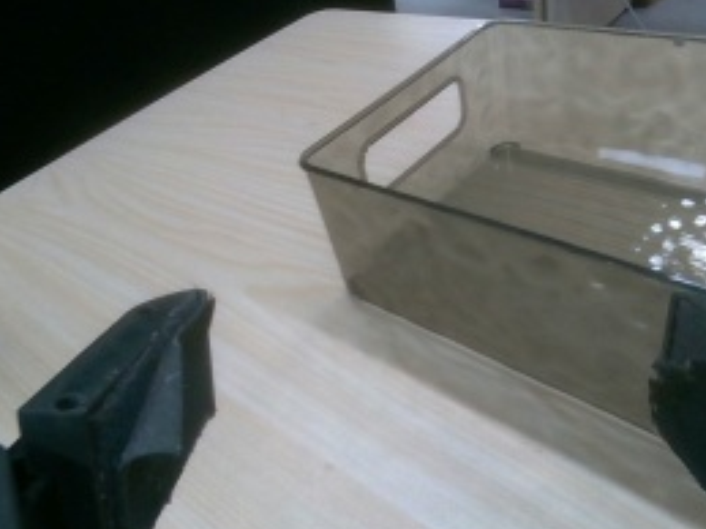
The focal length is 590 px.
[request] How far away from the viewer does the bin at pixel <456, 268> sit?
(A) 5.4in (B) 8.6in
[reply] B
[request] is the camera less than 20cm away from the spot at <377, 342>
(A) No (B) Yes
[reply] A
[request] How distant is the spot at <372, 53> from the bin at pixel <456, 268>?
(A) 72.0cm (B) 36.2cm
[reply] B
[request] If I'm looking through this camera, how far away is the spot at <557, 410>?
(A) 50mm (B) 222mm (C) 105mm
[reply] B
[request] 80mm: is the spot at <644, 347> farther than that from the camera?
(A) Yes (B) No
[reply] A
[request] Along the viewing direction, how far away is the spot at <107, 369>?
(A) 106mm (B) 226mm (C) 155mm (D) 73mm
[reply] D
